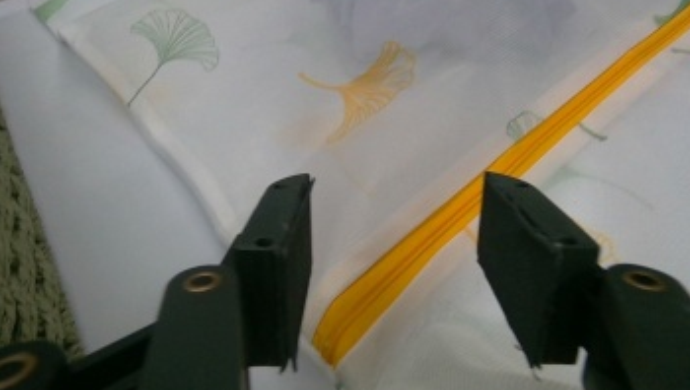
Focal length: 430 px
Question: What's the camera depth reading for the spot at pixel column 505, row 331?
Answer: 14.3 centimetres.

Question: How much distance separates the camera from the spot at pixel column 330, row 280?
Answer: 16.0 centimetres.

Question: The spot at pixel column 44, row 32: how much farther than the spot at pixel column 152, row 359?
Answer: 25.2 centimetres.

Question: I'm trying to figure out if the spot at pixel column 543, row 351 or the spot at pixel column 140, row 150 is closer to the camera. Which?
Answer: The spot at pixel column 543, row 351.

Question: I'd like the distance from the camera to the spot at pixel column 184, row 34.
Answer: 28.5 centimetres.

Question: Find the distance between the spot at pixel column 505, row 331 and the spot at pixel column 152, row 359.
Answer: 12.0 centimetres.

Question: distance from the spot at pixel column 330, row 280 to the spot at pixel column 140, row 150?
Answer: 12.5 centimetres.

